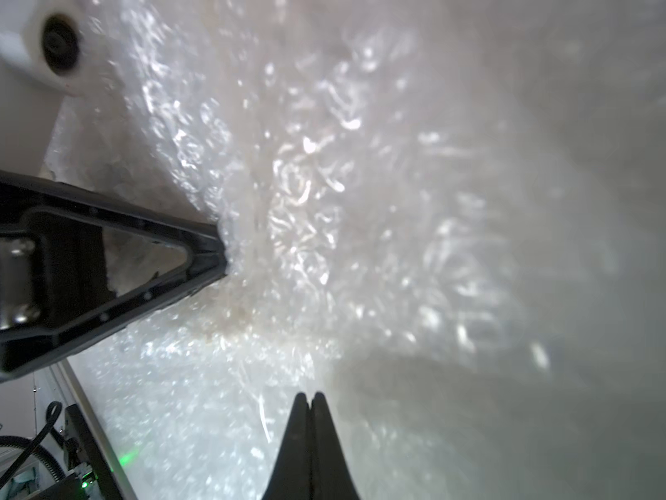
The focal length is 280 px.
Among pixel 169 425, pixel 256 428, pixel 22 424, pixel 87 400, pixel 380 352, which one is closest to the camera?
pixel 380 352

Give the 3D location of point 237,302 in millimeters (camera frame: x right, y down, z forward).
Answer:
(-44, 22, 124)

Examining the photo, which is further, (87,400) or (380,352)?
(87,400)

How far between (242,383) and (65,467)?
351 mm

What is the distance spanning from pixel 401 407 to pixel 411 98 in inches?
3.37

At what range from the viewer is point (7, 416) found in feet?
1.400

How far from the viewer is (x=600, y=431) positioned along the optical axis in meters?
0.069

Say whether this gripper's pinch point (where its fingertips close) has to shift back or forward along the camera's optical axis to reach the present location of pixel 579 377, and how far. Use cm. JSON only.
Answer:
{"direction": "back", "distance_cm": 2.5}

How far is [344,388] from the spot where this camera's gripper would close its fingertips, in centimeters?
1.5

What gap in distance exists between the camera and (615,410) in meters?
0.068

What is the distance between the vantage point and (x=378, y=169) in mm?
76

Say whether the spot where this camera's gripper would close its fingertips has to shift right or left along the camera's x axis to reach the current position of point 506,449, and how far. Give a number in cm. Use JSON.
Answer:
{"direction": "right", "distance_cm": 5.4}

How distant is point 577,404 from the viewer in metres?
0.071

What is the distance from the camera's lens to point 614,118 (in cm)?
6.0

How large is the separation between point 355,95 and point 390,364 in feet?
0.249

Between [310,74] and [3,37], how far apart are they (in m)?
0.102

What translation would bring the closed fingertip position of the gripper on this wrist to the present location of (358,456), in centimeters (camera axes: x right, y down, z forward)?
(1.7, 2.1, 1.0)

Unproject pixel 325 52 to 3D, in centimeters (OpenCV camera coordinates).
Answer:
(-0.2, -4.9, 7.4)

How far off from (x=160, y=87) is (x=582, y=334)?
0.147m

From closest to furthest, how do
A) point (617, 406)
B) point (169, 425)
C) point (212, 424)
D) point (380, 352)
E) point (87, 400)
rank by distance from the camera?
point (617, 406) → point (380, 352) → point (212, 424) → point (169, 425) → point (87, 400)

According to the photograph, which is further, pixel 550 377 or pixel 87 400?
pixel 87 400

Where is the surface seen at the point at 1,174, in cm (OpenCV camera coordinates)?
(-10.4, -2.2, 7.8)

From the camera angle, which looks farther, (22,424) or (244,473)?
(22,424)

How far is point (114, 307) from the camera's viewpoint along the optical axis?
9.6 cm

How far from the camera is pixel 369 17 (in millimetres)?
69

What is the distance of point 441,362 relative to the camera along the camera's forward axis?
0.085 metres

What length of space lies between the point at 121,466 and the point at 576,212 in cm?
37.4
